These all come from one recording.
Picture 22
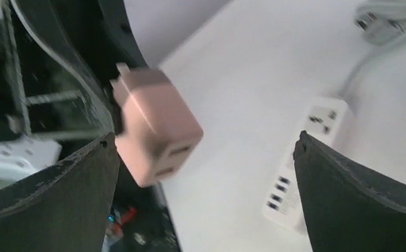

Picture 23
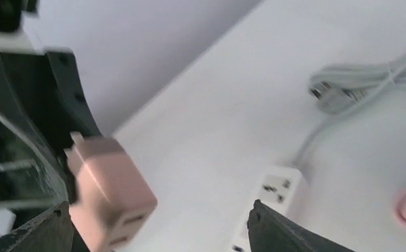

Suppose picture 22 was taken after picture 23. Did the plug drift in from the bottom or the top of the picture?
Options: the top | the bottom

the bottom

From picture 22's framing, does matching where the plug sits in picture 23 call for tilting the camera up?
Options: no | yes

yes

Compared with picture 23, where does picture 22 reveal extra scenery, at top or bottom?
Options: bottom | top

bottom

